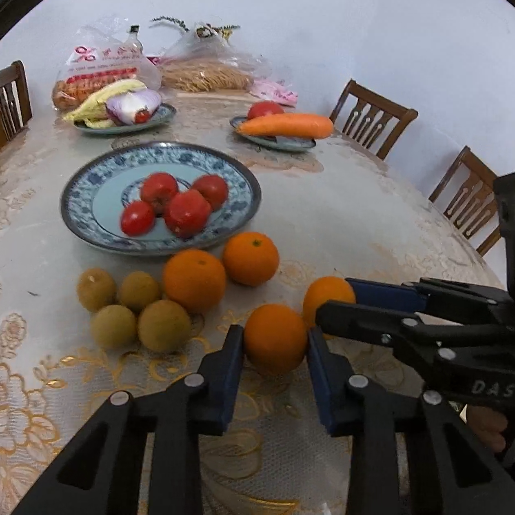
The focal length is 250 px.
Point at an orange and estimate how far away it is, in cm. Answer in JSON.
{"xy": [193, 274], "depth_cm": 12.2}
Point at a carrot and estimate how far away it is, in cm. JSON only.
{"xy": [291, 125], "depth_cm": 32.9}
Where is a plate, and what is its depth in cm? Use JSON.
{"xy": [96, 195], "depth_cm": 17.1}
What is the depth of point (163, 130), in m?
0.31
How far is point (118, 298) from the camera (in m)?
0.12
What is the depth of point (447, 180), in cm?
85.1
